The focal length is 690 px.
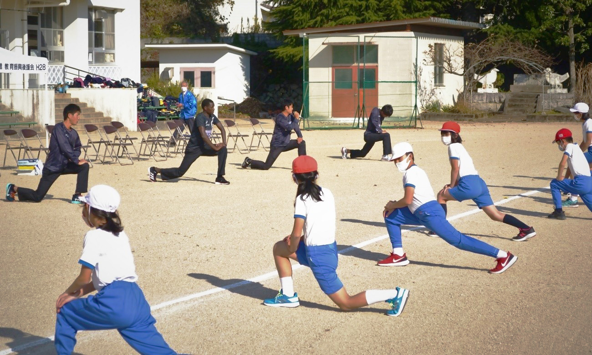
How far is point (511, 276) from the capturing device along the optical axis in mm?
6516

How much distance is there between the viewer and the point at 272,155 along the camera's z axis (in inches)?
558

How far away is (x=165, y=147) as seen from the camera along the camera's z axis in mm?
18578

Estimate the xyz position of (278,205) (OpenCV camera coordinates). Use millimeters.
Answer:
(-270, 428, 10320)

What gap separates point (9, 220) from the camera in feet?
30.4

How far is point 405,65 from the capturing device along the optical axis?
28.8 metres

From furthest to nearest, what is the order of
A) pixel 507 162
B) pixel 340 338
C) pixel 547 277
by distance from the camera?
pixel 507 162
pixel 547 277
pixel 340 338

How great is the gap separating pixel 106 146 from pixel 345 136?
365 inches

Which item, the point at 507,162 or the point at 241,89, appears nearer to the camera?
the point at 507,162

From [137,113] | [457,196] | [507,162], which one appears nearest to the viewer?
[457,196]

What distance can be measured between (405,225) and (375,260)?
200cm

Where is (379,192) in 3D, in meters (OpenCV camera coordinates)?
(1.40, 0.25, 11.55)

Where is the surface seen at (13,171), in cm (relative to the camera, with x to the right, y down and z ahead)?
(-581, -12, 1412)

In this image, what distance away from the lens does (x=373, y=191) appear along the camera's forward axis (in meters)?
11.6

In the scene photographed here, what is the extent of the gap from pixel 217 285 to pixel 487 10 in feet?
104

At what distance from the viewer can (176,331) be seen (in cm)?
509

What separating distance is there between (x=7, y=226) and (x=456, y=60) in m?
26.0

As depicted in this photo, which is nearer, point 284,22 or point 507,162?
point 507,162

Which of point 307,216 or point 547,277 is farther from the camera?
point 547,277

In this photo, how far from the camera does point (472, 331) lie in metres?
5.07

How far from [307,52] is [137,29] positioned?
7556 mm

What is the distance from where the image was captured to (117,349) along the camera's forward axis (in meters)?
4.79

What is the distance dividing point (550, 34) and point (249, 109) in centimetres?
1476
